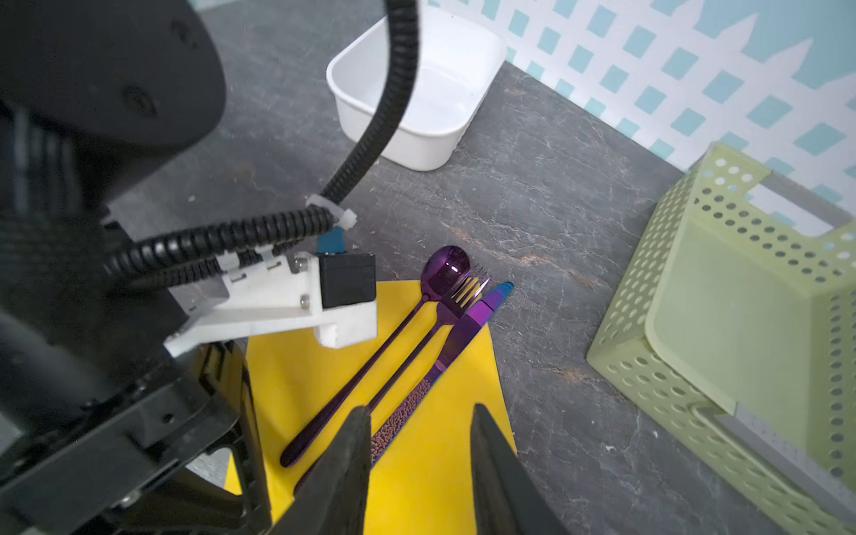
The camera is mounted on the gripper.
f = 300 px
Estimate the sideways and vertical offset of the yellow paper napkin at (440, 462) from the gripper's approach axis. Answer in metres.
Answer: Aligning the claw with the yellow paper napkin at (440, 462) in the gripper's own frame takes 0.017 metres to the right and 0.138 metres down.
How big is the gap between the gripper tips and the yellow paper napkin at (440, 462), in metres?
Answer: About 0.156 metres from the yellow paper napkin at (440, 462).
